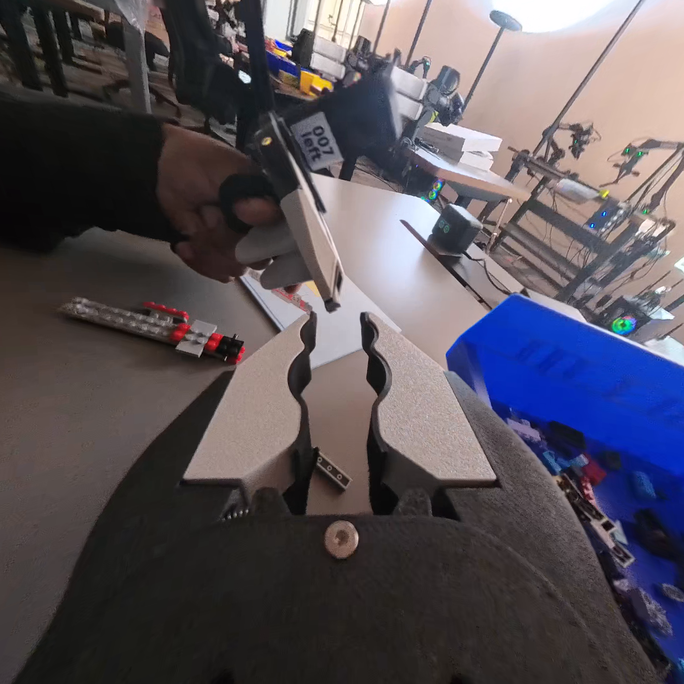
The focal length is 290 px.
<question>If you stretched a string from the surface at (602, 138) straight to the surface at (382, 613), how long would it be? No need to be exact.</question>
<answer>166 inches.</answer>
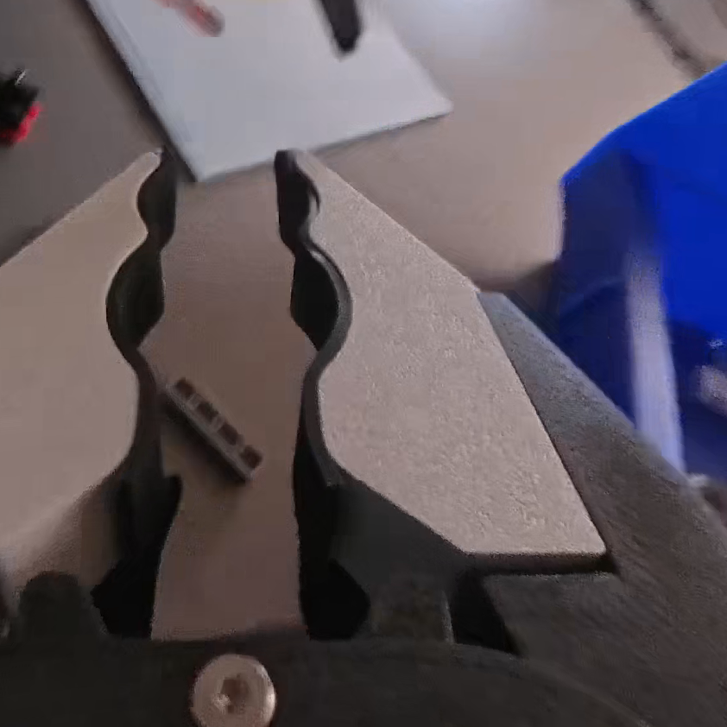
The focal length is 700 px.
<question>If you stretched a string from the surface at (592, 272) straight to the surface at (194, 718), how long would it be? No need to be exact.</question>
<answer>7 inches.</answer>
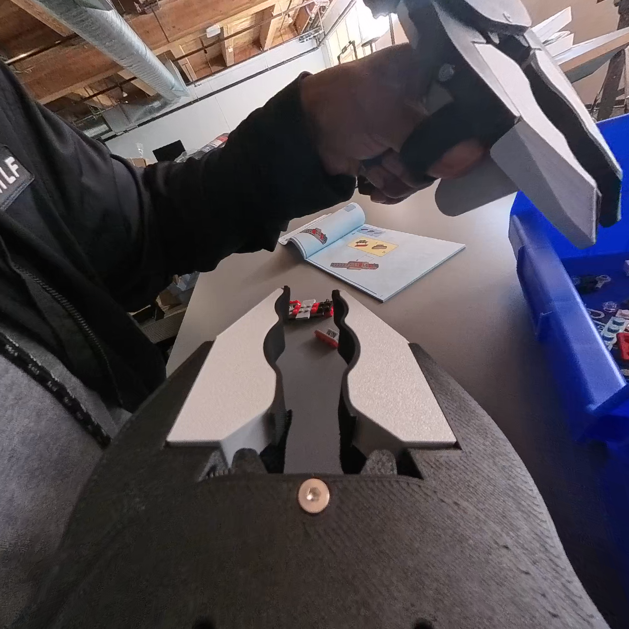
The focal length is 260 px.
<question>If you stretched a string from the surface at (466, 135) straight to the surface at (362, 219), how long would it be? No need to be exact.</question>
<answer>13 inches.</answer>
